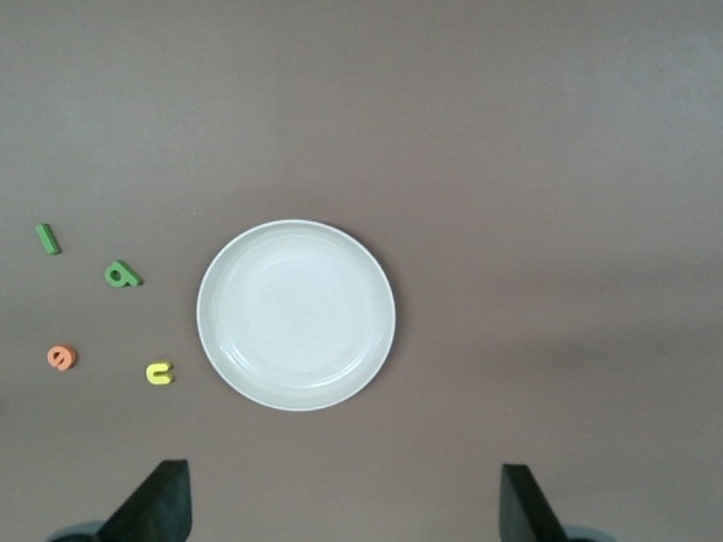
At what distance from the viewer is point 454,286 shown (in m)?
0.545

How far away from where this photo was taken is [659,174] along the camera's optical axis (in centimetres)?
51.6

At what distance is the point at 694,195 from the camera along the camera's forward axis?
51.8 cm

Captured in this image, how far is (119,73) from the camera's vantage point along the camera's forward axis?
20.60 inches

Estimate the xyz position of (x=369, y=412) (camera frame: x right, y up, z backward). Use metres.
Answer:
(0.009, -0.155, -0.573)

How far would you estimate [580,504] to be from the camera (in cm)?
58.1

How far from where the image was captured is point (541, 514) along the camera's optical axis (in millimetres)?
116

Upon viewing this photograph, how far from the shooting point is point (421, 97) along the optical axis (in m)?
0.514

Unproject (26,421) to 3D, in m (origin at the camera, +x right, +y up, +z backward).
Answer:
(-0.370, -0.167, -0.594)

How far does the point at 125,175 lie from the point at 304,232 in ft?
0.622

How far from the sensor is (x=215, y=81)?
52.0 cm

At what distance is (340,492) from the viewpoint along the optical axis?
1.943 feet

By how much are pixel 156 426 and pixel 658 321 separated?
1.820 feet

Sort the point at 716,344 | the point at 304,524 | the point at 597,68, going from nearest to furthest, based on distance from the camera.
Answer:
the point at 597,68 → the point at 716,344 → the point at 304,524

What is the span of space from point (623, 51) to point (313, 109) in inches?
11.97

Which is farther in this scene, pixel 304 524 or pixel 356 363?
pixel 304 524

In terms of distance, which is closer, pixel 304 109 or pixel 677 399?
pixel 304 109

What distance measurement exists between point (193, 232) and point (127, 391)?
0.632 feet

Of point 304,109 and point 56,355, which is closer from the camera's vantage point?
point 304,109

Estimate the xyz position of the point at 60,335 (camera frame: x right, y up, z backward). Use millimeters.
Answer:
(-320, -69, -574)

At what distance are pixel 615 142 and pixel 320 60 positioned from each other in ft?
0.984

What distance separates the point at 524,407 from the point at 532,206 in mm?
217

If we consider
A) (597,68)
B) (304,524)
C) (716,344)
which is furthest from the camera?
(304,524)
